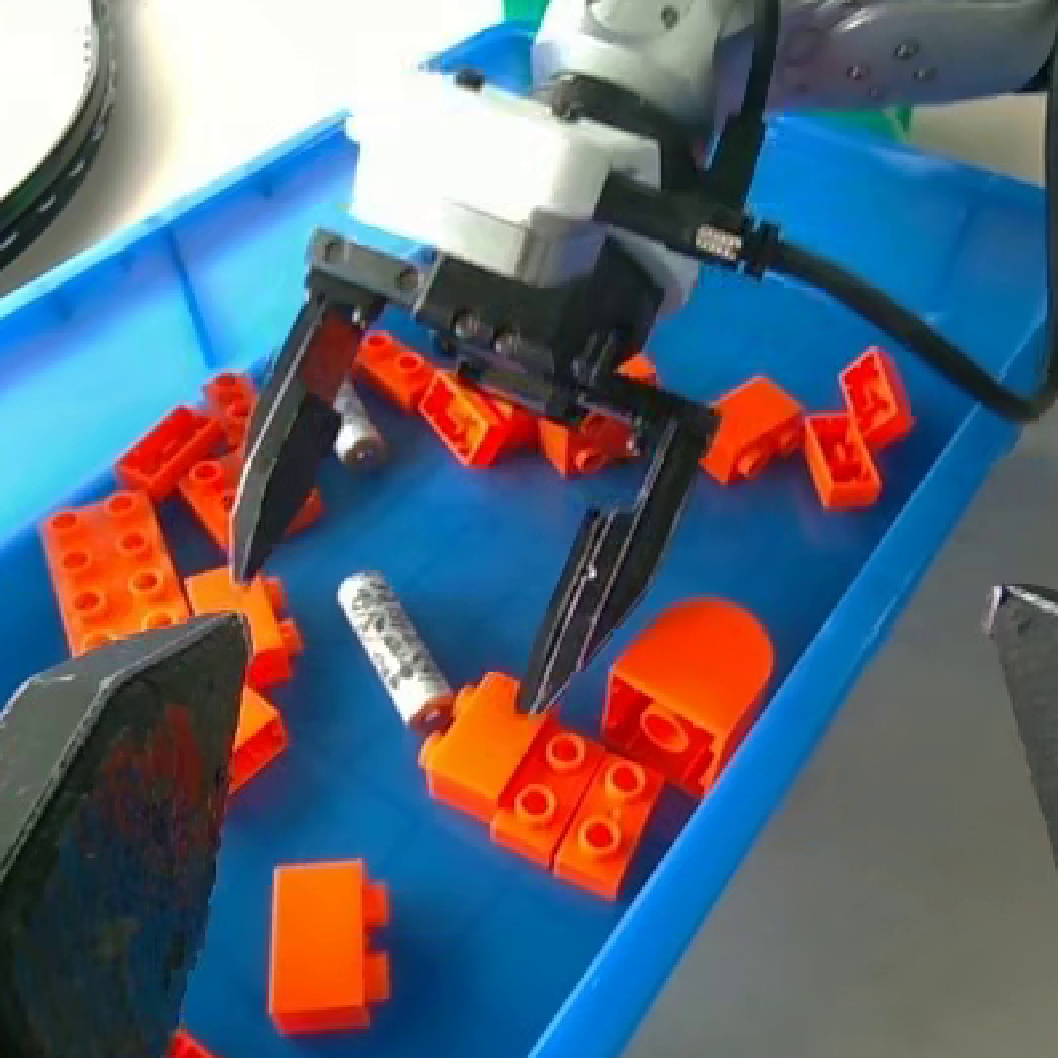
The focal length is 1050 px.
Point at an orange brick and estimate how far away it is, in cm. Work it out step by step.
Pixel: (329, 984)
Endpoints: (329, 864), (329, 1030)
Size in the image = 1030 - 864 = 166 px
Real size: about 3.1 cm
Depth = focal length * real size / size in the image = 1050 * 3.1 / 166 = 19.6 cm
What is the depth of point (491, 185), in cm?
17.5
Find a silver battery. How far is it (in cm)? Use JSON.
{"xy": [395, 646], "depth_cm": 25.1}
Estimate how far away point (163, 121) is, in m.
0.434
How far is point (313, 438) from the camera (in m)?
0.258
